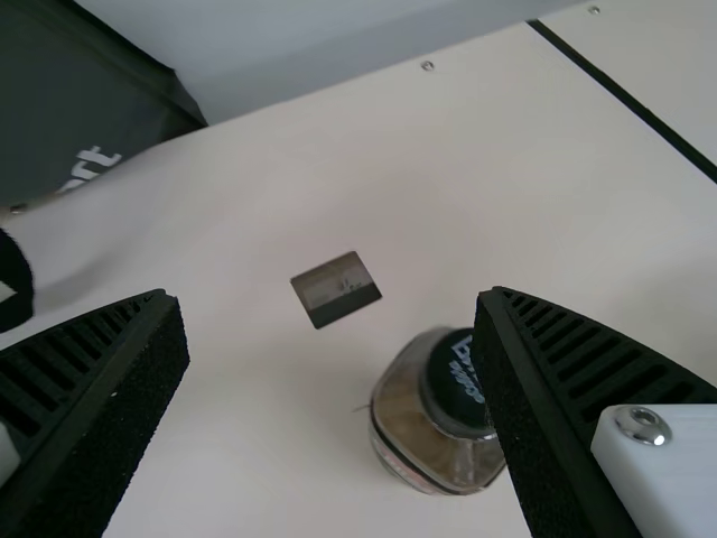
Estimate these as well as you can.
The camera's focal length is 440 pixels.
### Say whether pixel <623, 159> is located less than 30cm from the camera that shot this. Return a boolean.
false

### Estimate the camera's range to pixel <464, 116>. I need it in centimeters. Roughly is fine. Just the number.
46

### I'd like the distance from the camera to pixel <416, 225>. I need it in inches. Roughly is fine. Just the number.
16

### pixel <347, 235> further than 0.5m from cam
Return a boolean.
false

